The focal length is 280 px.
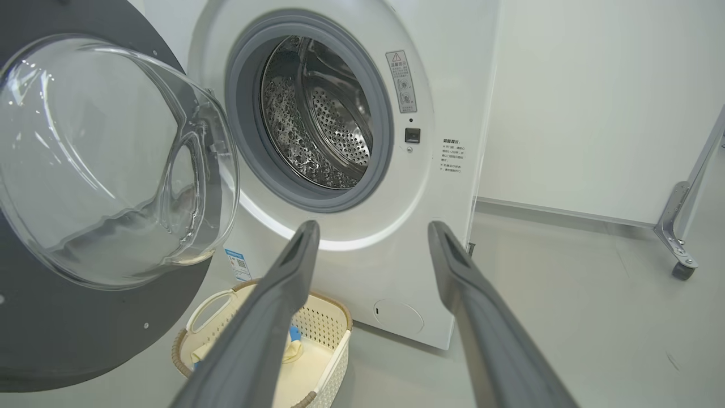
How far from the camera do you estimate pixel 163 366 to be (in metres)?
0.620

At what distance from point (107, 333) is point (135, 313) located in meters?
0.039

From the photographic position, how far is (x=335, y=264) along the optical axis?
0.586 m

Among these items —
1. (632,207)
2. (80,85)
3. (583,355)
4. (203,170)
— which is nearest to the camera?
(80,85)

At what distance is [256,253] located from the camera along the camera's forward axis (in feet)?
2.214

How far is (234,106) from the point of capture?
0.518 m

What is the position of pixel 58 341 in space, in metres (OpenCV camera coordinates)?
(-0.284, 0.111, 0.249)

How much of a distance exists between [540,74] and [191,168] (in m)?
0.935

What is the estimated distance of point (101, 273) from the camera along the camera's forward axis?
0.928 feet

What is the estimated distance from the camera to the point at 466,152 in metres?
0.376

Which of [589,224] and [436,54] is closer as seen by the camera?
[436,54]

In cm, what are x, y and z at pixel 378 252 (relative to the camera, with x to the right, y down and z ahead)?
(3.2, 5.3, 52.3)

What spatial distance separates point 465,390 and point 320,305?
335 mm

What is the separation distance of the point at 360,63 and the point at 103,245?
0.371m

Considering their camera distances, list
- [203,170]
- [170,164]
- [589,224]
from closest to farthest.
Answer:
[170,164]
[203,170]
[589,224]

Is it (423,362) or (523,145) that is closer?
(423,362)

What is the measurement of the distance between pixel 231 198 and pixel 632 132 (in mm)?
1069

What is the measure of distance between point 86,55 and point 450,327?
2.134 ft

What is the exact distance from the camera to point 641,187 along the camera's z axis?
0.838 m

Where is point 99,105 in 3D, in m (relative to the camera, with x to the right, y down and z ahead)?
(-0.254, -0.115, 0.263)

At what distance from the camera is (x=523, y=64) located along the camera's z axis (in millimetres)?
801

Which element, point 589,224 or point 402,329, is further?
point 589,224

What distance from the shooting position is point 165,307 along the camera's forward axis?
385 millimetres
